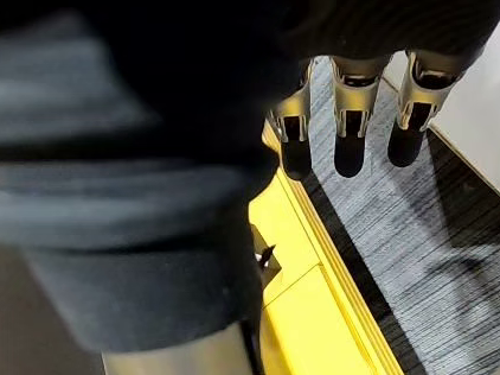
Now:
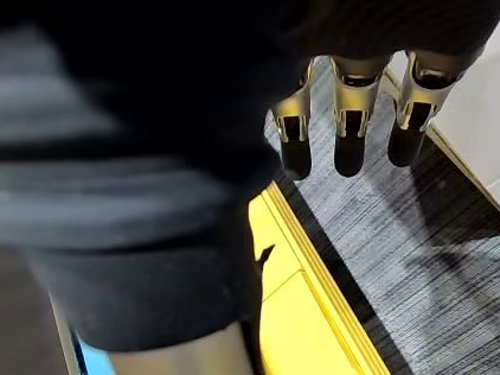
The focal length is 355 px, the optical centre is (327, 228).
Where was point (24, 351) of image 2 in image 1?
[60, 330]
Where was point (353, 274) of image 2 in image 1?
[372, 272]
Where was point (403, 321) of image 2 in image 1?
[419, 320]
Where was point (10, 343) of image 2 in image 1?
[47, 322]
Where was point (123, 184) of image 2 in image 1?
on the gripper
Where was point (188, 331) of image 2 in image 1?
on the gripper
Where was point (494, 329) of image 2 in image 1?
out of view
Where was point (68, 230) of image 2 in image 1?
on the gripper
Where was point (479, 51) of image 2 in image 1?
on the gripper
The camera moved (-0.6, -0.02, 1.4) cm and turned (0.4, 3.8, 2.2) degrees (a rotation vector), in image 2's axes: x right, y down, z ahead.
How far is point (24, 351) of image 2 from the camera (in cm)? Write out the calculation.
Match in image 1: (60, 330)
Lens distortion: small
With the camera's turn undone = (60, 330) rotated by (-0.4, -3.8, -2.2) degrees = (25, 350)
Parallax in x = 25 - 24 = 1 px, too small to triangulate
Depth ~ 75.2 cm
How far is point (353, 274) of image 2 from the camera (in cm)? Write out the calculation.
Match in image 1: (372, 272)
Lens distortion: small
With the camera's turn undone = (372, 272) rotated by (-0.4, -3.8, -2.2) degrees = (350, 273)
Parallax in x = 350 - 353 = -3 px, too small to triangulate
Depth ~ 65.3 cm
